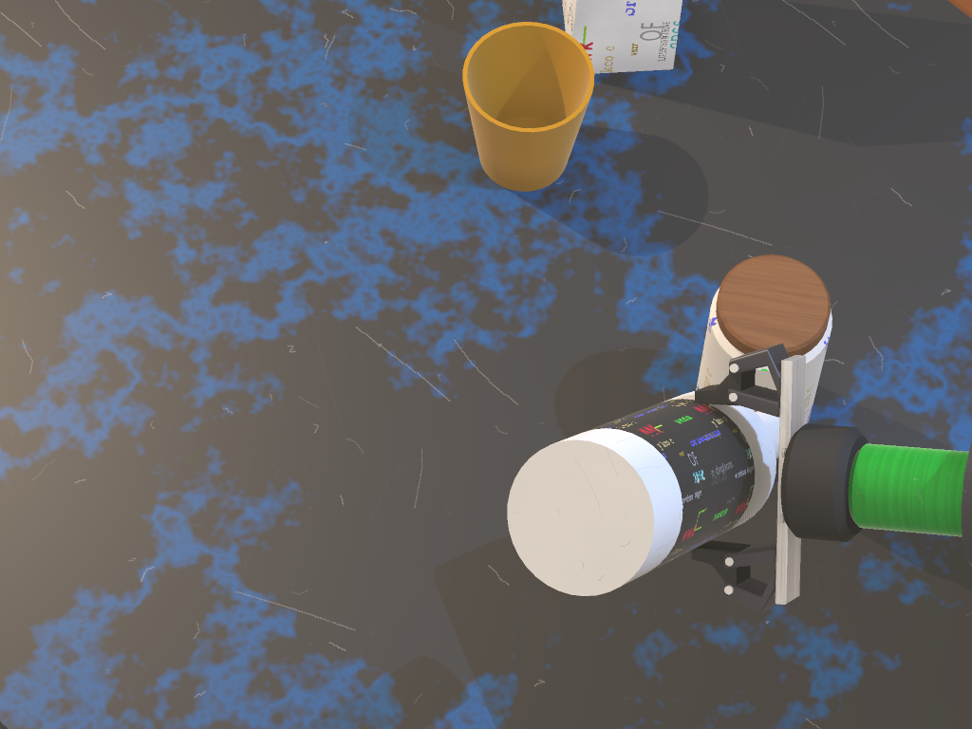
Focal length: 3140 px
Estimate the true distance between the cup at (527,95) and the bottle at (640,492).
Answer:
2.3 ft.
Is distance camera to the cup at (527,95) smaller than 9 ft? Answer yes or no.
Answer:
Yes.
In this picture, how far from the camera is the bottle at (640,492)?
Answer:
4.9 ft.
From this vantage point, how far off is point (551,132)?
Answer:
6.8 ft.
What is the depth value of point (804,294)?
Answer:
6.4 ft.
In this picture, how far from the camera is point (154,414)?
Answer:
6.8 ft.
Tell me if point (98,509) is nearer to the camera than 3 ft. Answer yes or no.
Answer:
No.
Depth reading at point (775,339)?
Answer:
6.3 ft.
